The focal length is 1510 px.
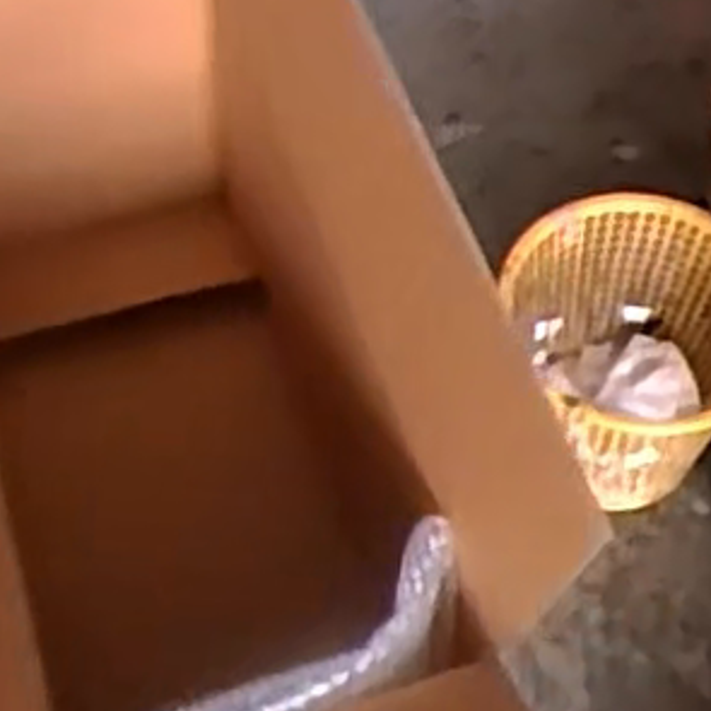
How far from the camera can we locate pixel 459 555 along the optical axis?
1114 millimetres

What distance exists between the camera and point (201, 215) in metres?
1.650

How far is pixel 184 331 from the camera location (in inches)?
63.32

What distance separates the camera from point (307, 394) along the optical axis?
1.557 meters

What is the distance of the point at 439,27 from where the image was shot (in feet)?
6.454

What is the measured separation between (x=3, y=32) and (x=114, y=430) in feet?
1.376

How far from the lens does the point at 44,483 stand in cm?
157.1

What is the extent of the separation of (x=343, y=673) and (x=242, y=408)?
21.63 inches

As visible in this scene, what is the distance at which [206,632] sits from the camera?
1.501 meters

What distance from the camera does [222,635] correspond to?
1498 mm

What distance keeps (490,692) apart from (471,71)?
1034 millimetres

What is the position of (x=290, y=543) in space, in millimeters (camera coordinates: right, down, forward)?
(-65, 188, 1521)

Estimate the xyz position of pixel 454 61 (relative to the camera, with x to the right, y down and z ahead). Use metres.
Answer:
(0.127, -0.376, 1.921)

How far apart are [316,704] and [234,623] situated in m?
0.462

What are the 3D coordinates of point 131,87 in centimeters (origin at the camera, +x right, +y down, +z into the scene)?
(-23.4, -28.0, 158.4)

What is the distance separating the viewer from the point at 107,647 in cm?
150.2
